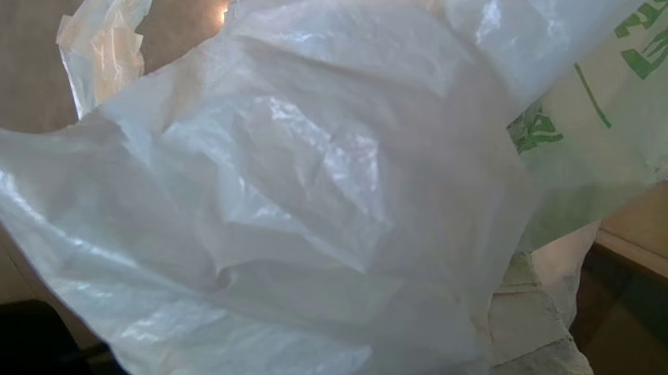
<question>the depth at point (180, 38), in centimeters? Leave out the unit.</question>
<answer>67.2</answer>
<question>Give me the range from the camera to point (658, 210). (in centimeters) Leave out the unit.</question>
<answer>50.3</answer>
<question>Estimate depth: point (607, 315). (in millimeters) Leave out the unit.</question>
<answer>779</answer>
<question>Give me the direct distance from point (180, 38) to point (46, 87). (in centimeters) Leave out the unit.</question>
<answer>17.7</answer>
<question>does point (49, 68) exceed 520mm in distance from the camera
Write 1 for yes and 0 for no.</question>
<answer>1</answer>
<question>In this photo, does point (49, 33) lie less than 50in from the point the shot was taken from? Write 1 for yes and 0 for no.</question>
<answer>1</answer>
